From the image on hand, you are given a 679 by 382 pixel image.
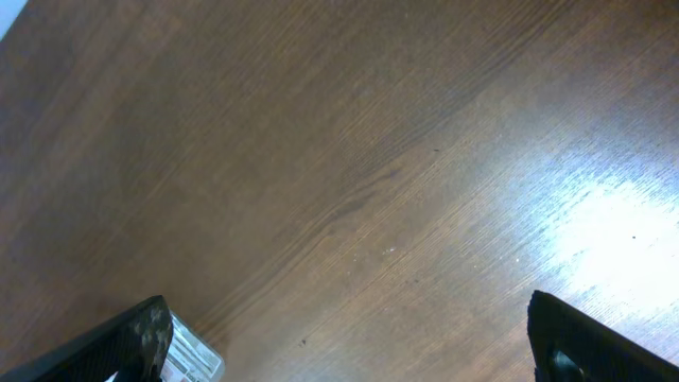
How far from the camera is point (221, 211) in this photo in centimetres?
39.5

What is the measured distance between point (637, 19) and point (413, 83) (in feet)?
0.705

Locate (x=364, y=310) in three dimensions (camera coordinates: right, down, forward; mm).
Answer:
(32, 139, 397)

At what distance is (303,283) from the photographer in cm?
39.9

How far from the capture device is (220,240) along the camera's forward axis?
0.401m

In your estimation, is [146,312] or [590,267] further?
[590,267]

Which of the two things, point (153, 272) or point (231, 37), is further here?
point (153, 272)

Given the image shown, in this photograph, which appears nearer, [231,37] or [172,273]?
[231,37]

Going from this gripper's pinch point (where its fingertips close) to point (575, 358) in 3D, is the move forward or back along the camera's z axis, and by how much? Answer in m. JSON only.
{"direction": "back", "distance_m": 0.022}

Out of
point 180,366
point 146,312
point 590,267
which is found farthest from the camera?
point 180,366

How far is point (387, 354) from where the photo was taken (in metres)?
0.403

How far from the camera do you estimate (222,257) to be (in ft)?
1.324

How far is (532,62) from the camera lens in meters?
0.339

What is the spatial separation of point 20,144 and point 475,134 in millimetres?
525

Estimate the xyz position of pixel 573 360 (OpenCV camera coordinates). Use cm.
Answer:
(5.1, 3.7, 7.3)

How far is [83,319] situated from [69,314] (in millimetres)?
20

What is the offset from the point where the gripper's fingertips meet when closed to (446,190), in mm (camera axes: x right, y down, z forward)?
(117, -34, 272)

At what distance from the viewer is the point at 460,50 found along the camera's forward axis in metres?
0.344

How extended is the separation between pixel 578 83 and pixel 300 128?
11.16 inches

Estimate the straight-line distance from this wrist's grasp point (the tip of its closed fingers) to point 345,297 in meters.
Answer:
0.315

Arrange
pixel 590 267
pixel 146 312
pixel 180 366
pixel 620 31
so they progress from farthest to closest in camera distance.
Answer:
pixel 180 366 > pixel 590 267 > pixel 620 31 > pixel 146 312

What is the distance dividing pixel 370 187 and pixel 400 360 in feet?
0.684

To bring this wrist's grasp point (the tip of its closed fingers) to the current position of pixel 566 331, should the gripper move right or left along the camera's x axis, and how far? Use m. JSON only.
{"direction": "right", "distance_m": 0.052}

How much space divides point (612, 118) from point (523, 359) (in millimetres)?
275

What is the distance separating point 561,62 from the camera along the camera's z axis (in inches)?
13.24

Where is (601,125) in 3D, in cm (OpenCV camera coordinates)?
(26.5, -6.4, 34.2)

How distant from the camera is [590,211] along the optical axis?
1.166 ft
